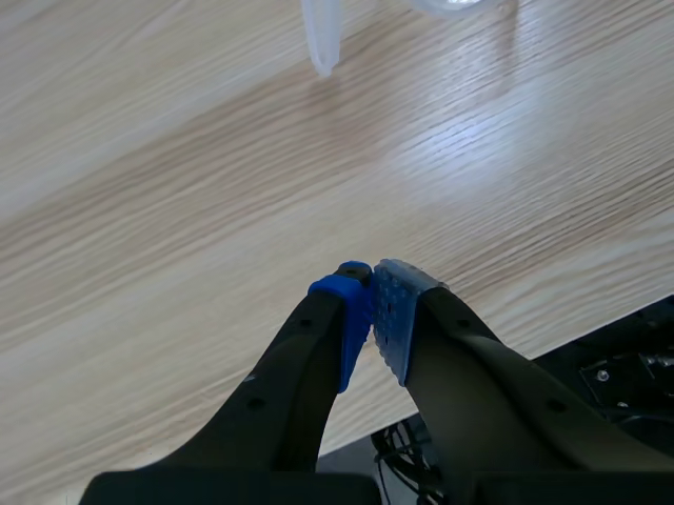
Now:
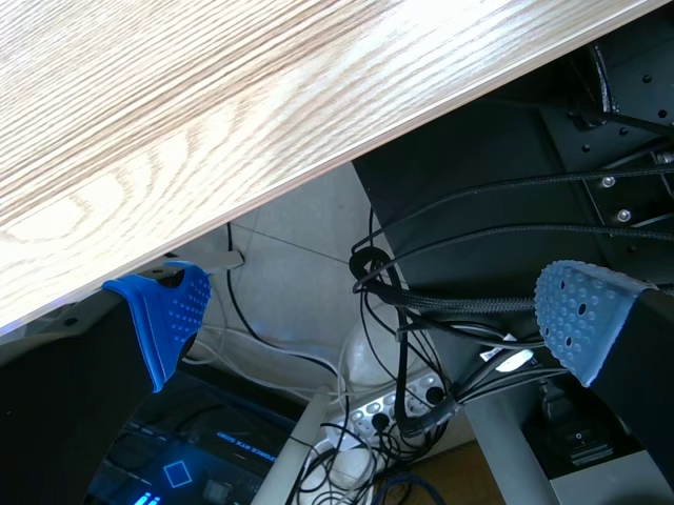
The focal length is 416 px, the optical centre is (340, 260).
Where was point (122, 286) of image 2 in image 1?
on the gripper
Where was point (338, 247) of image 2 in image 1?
hidden
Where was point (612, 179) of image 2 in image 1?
[606, 373]
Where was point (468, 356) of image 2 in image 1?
out of view
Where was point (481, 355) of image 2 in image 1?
out of view
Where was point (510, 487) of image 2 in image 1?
out of view
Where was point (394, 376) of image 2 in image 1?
out of view
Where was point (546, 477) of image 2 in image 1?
out of view
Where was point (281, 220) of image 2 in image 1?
hidden
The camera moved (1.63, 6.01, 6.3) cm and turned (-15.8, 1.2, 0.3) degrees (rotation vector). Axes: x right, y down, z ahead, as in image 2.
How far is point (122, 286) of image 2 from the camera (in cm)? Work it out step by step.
In image 1: it moves with the camera, so can't triangulate
Estimated depth ≈ 8.5 cm
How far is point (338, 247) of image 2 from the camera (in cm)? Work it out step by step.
In image 1: hidden, so can't triangulate
Estimated depth ≈ 90.7 cm
